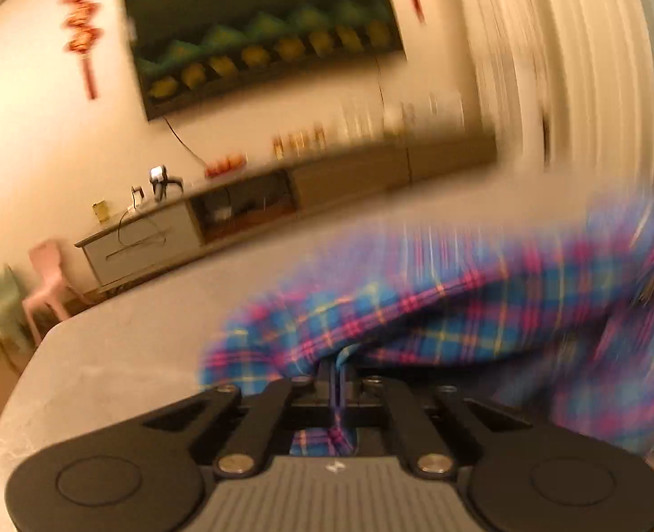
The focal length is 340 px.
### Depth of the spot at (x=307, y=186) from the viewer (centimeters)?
155 centimetres

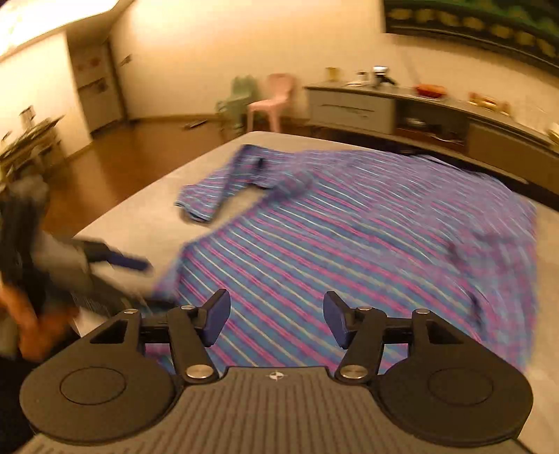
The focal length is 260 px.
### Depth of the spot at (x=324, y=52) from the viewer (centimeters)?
166 centimetres

